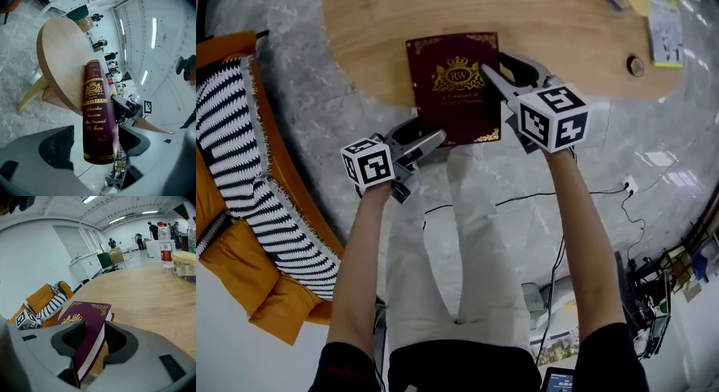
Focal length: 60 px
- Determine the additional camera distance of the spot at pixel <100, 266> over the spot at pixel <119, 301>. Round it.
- 192 cm
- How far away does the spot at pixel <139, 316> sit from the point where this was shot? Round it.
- 12 cm
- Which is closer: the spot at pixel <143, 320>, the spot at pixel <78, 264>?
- the spot at pixel <143, 320>
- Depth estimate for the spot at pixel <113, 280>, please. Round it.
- 32 cm
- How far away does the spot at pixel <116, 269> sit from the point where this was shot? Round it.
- 147 cm
